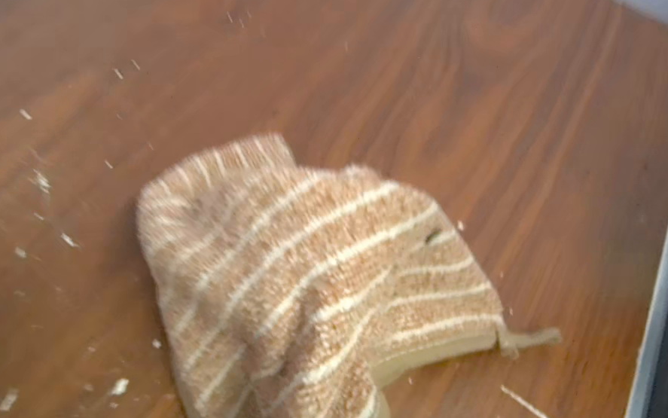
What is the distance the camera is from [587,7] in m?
0.423

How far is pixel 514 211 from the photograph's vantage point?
30.0 centimetres

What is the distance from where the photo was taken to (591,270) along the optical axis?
29.3 cm

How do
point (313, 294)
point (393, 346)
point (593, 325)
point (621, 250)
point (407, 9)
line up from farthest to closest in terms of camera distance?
1. point (407, 9)
2. point (621, 250)
3. point (593, 325)
4. point (393, 346)
5. point (313, 294)

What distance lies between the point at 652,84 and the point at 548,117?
97mm

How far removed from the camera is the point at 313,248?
19.0 cm

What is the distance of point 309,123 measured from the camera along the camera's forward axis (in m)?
0.295

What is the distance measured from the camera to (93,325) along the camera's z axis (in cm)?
20.5

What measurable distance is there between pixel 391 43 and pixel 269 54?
0.085 meters

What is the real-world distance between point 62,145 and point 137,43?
0.083 m

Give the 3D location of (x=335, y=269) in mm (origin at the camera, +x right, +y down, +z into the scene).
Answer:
(-1, 21, 188)

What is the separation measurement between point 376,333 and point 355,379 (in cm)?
2.3

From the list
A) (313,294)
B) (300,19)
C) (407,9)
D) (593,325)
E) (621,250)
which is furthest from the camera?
(407,9)

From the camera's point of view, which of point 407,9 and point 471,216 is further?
point 407,9

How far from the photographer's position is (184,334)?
0.198 m

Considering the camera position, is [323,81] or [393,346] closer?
[393,346]

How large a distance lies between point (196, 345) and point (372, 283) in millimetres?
72

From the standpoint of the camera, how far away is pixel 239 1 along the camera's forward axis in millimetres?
335

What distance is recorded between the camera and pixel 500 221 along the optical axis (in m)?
0.294

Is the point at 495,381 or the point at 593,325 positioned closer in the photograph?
the point at 495,381

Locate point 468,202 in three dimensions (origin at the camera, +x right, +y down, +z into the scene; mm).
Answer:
(70, -3, 295)

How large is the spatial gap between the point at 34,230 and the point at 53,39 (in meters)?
0.124

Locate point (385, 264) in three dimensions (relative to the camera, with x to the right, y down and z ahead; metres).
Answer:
(0.018, 0.020, 0.203)
